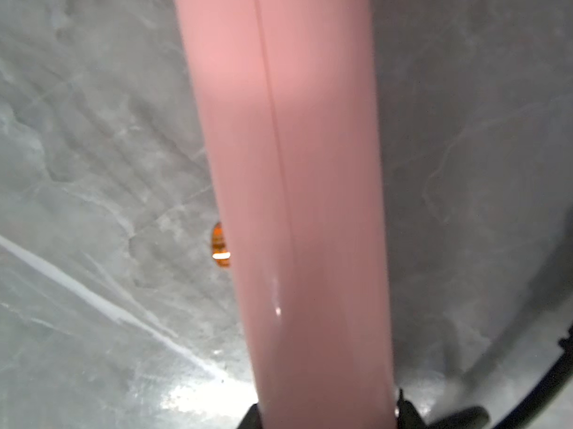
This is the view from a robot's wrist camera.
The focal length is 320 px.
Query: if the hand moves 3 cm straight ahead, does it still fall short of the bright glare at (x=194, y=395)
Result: Nope
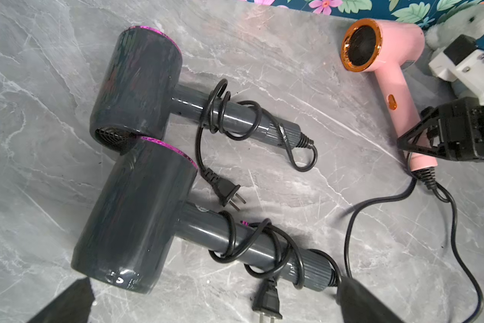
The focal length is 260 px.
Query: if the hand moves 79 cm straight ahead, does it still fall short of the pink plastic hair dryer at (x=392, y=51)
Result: Nope
